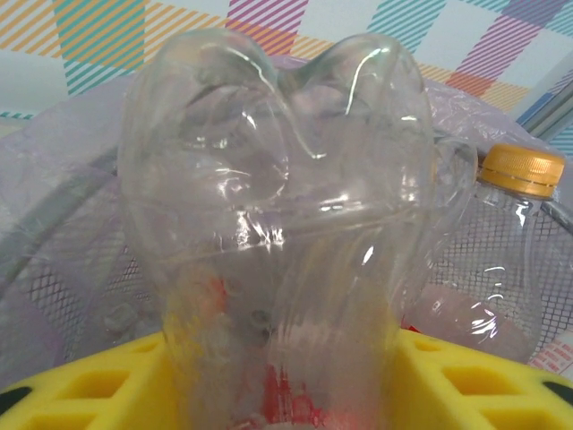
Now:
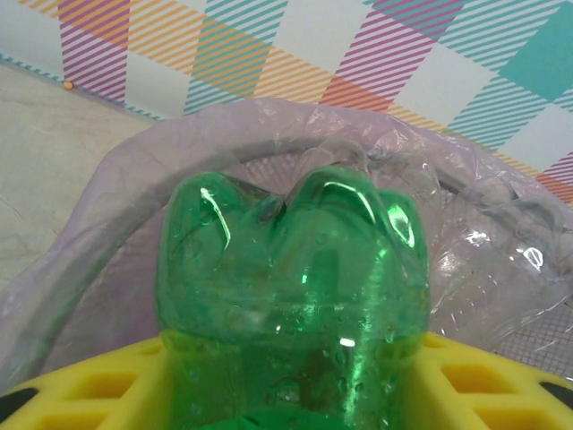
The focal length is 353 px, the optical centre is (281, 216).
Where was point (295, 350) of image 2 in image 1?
moved
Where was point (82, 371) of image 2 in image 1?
on the gripper
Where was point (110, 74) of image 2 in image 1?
out of view
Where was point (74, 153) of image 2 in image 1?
out of view
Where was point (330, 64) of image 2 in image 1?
[219, 6]
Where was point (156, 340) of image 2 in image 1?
on the gripper
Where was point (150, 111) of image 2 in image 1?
[30, 112]
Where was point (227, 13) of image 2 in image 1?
out of view
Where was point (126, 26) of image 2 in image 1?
out of view
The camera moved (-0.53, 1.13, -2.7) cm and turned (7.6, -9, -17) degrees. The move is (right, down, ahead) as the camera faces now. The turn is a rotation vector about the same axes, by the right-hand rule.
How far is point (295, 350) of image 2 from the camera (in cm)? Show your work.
Same point in image 1: it moved, so can't triangulate
Depth by eye ≈ 6.5 cm
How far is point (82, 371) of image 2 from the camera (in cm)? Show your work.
Same point in image 1: it moves with the camera, so can't triangulate
Depth by eye ≈ 6.9 cm
